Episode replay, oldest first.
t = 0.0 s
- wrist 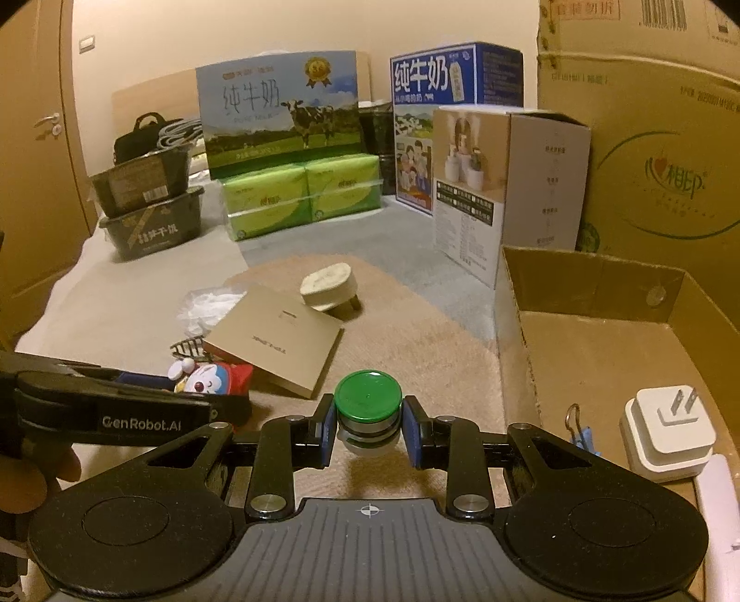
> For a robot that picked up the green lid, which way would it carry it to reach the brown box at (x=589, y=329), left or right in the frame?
Right
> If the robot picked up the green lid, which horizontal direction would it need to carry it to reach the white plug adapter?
Right
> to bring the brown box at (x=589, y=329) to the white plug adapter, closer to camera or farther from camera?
Closer
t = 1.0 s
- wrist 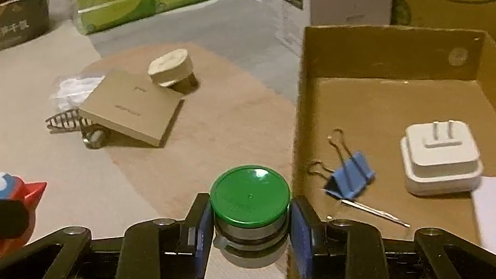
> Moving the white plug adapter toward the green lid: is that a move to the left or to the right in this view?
Left
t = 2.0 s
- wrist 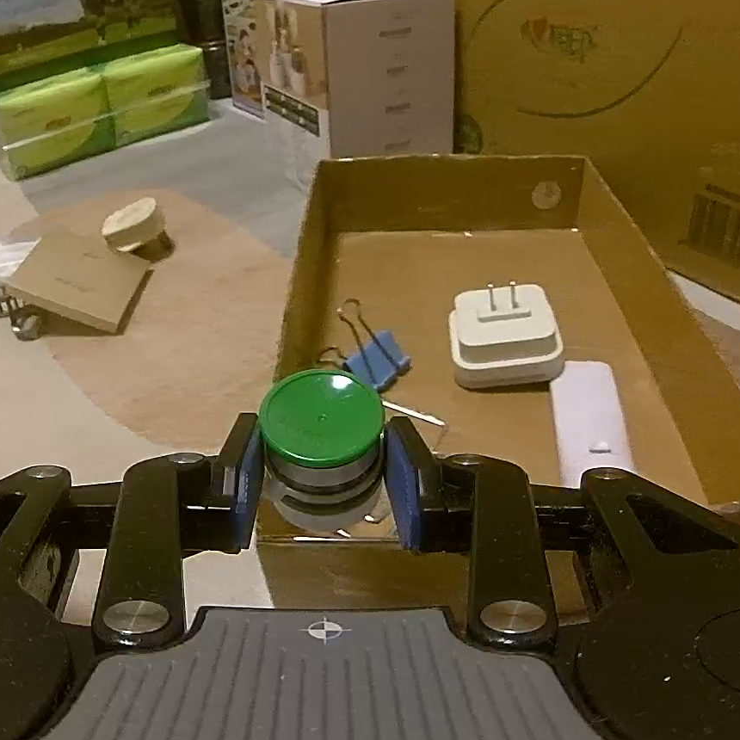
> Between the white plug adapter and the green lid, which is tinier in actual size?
The green lid
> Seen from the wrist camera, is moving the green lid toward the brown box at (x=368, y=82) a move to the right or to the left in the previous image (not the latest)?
Right
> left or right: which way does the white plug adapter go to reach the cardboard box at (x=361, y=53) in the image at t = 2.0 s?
Left
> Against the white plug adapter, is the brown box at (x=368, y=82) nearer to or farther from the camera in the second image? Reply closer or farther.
Farther
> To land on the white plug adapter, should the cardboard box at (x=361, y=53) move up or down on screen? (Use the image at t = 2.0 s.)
Down
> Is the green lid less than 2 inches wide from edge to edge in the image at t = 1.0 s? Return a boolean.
True
